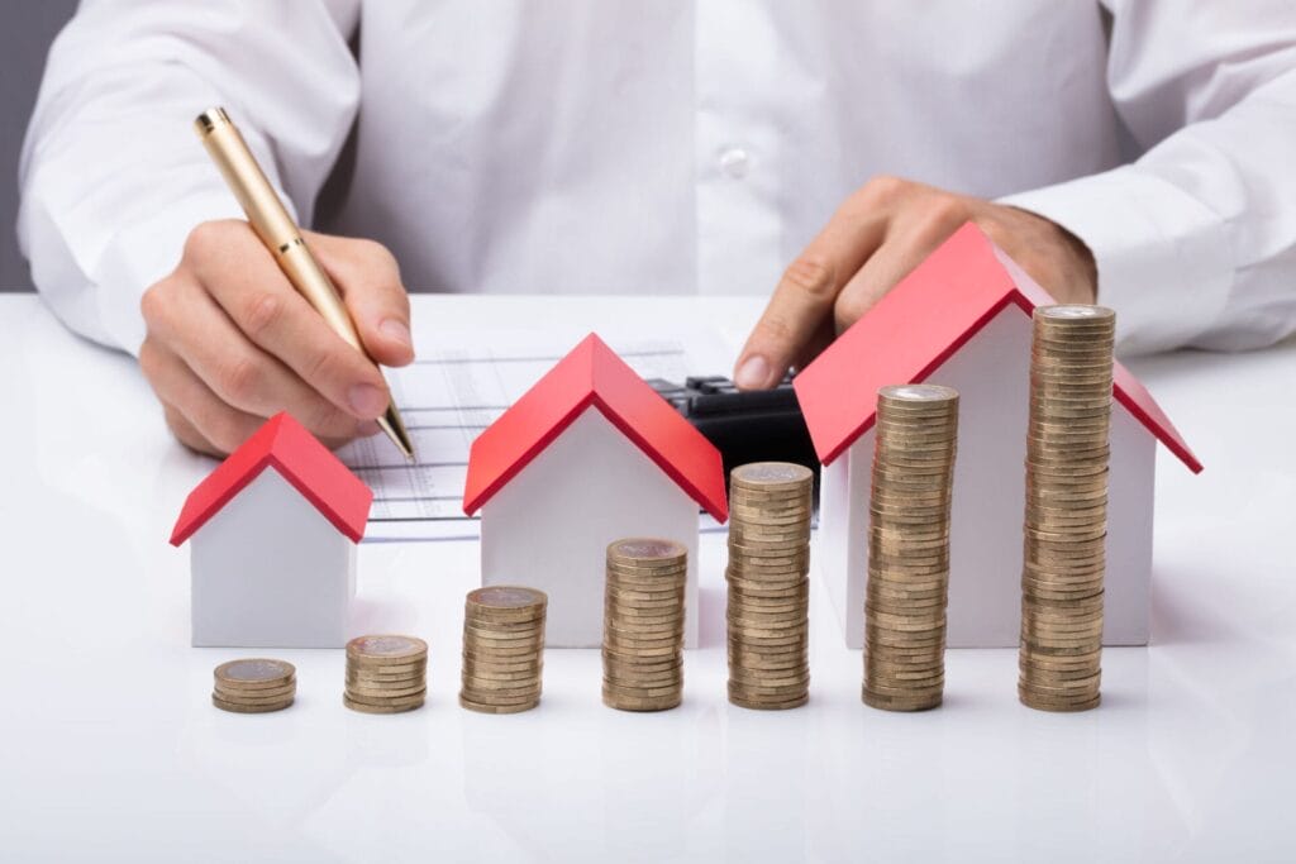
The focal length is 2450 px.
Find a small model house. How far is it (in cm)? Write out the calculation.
Location: (990, 457)
Endpoints: (885, 299), (1111, 644)
Size in the image = √((1111 - 885)² + (644 - 299)²) = 412 px
Physical size ≈ 11.6 cm
Depth = focal length · physical size / size in the image = 2450 · 11.6 / 412 = 69.0 cm
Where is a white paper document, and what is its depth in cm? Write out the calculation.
Location: (463, 416)
Endpoints: (365, 481), (696, 338)
Size in the image = √((696 - 365)² + (481 - 338)²) = 361 px
Physical size ≈ 13.3 cm
Depth = focal length · physical size / size in the image = 2450 · 13.3 / 361 = 90.3 cm
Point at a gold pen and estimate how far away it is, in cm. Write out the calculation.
Location: (284, 239)
Endpoints: (206, 110), (411, 457)
Size in the image = √((411 - 206)² + (457 - 110)²) = 403 px
Physical size ≈ 14.3 cm
Depth = focal length · physical size / size in the image = 2450 · 14.3 / 403 = 86.9 cm
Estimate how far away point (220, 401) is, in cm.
84.6
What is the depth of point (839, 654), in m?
0.689
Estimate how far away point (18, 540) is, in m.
0.761
